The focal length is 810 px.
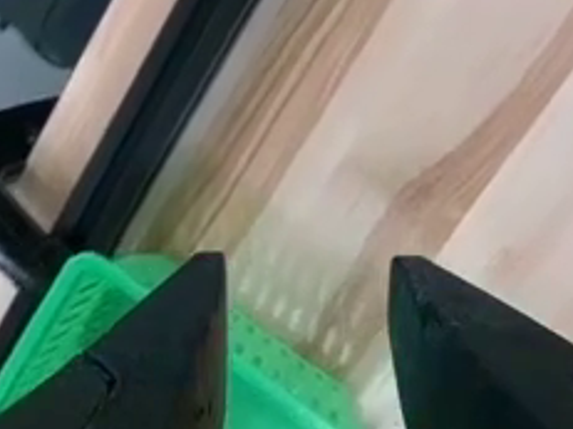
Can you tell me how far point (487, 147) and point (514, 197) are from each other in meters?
0.018

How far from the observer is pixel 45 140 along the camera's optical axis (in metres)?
0.291

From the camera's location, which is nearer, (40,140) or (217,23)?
(217,23)

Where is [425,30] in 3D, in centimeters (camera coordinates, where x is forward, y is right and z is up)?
(25.5, 4.4, 5.8)

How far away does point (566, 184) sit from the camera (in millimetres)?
258

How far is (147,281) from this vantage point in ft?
0.797

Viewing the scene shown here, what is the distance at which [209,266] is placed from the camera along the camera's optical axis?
4.00 inches

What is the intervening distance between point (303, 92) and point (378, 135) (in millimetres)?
28

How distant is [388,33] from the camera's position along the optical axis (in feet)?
0.846

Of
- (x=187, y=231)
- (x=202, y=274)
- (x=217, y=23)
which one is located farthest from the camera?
(x=187, y=231)

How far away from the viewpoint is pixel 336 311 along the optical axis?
28.3 centimetres

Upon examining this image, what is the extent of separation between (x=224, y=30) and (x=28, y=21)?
46.7 centimetres

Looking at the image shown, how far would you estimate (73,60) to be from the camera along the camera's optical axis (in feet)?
2.149

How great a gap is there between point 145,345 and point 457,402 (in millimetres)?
33

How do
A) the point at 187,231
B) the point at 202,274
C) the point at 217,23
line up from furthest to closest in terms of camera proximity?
the point at 187,231, the point at 217,23, the point at 202,274

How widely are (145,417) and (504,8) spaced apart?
0.216 m

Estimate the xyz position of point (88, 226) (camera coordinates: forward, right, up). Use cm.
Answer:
(27.4, -6.9, -0.4)

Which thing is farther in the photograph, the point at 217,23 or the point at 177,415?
the point at 217,23

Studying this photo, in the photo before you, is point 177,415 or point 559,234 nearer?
point 177,415

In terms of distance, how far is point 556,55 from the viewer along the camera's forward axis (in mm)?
249

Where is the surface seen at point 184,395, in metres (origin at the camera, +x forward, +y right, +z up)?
(0.071, -0.009, -0.016)

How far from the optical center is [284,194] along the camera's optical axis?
0.277 metres
